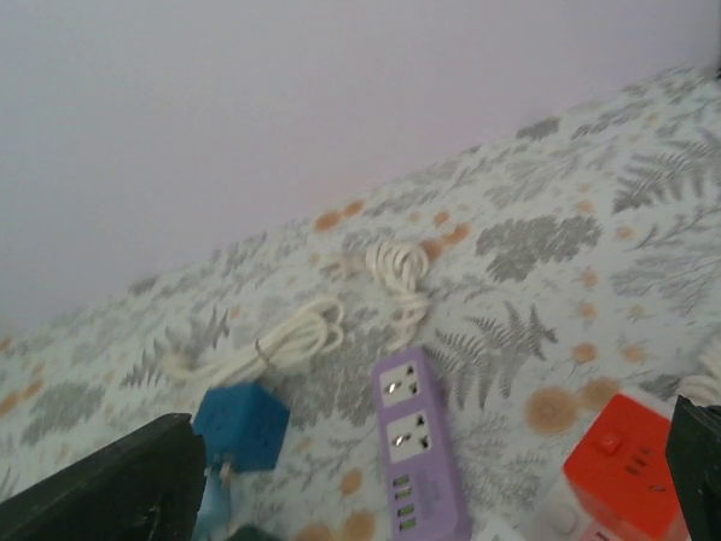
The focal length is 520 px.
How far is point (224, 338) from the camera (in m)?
0.61
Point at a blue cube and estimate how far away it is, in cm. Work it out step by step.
Pixel: (239, 423)
Edges: (241, 384), (241, 471)
Apparent span = 471 - 384 = 87 px
Actual span: about 7.5 cm
Depth = focal length * actual span / apparent span = 520 * 7.5 / 87 = 44.8 cm
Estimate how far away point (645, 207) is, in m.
0.51
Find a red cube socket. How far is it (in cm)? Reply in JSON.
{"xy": [616, 467], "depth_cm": 27.5}
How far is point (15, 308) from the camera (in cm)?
77.5
